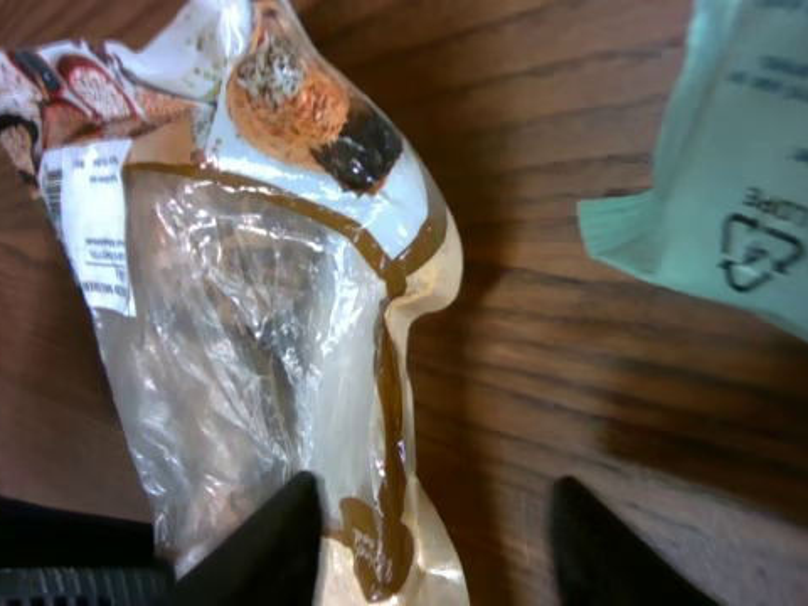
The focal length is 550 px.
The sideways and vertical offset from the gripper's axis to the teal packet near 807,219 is 4 centimeters right and 6 centimeters up.
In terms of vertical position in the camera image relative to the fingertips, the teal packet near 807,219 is further up.
